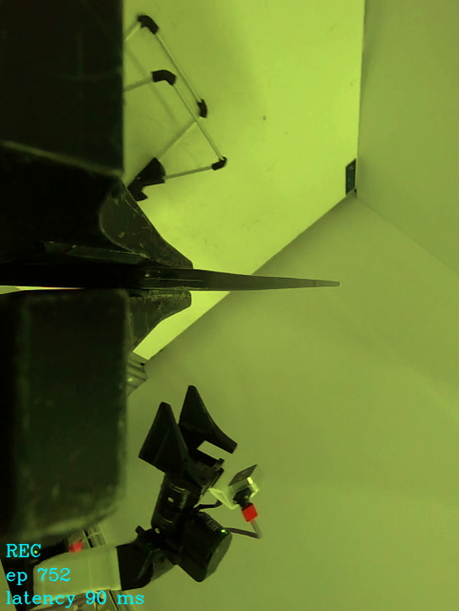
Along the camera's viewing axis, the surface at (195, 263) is 788 millimetres out.
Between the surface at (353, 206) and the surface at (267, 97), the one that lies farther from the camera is the surface at (353, 206).
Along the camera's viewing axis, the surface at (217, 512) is 805 millimetres out.
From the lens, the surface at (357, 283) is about 926 millimetres away.
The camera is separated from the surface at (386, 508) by 728 millimetres.
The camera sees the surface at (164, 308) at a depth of 112 millimetres.
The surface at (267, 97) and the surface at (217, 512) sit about 817 millimetres from each other.
